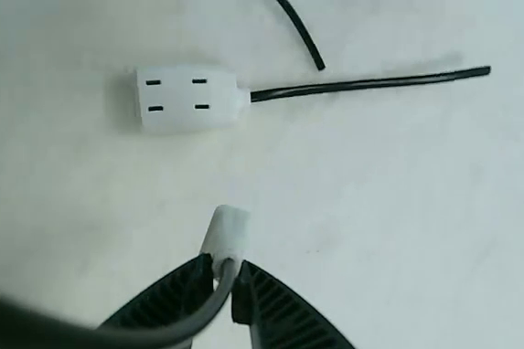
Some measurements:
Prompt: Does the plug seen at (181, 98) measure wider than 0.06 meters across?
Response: nope

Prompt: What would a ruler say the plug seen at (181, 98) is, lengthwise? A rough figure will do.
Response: 0.06 meters

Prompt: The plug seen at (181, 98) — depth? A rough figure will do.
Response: 0.21 meters

